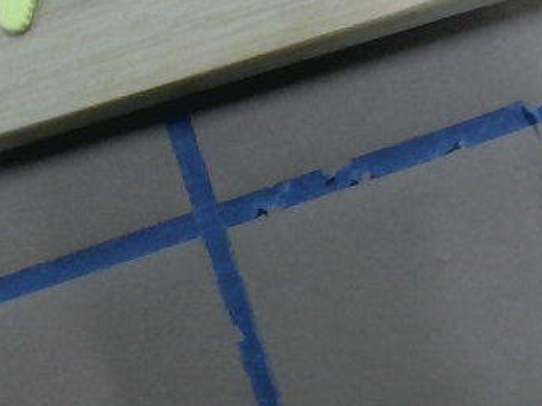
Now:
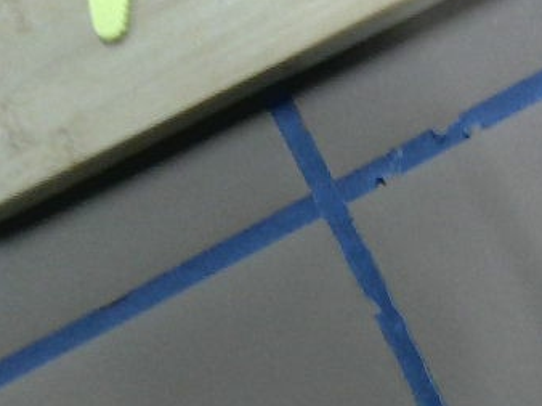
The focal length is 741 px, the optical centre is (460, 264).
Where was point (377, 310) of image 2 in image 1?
[241, 338]
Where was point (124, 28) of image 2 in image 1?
[27, 22]
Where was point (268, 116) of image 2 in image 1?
[164, 130]
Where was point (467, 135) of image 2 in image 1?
[355, 182]
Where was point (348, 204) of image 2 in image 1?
[228, 229]
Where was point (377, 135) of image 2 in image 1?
[267, 168]
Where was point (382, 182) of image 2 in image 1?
[264, 213]
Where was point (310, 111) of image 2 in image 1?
[205, 133]
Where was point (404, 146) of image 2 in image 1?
[292, 182]
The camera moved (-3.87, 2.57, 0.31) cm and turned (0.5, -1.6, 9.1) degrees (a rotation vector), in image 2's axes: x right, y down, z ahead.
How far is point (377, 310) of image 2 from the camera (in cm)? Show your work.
Match in image 1: (241, 338)
Lens distortion: small
Without the rotation = (241, 338) rotated by (-0.5, 1.6, -9.1) degrees = (278, 376)
Parallax in x = 278 - 377 = -99 px
Pixels from centre = 278 - 460 = -182 px
Depth = (focal length * move right - pixels from centre * move ahead) / parallax = (741 * (-3.87) - (-182) * 0.31) / (-99) = (-2867.67 - (-56.42)) / (-99) = -2811.25 / (-99) = 28.4 cm
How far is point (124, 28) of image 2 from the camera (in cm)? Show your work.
Match in image 1: (27, 22)
Lens distortion: small
Without the rotation = (27, 22) rotated by (-0.5, 1.6, -9.1) degrees = (24, 101)
Parallax in x = 24 - 124 = -100 px
Pixels from centre = 24 - 460 = -436 px
Depth = (focal length * move right - pixels from centre * move ahead) / parallax = (741 * (-3.87) - (-436) * 0.31) / (-100) = (-2867.67 - (-135.16)) / (-100) = -2732.51 / (-100) = 27.3 cm
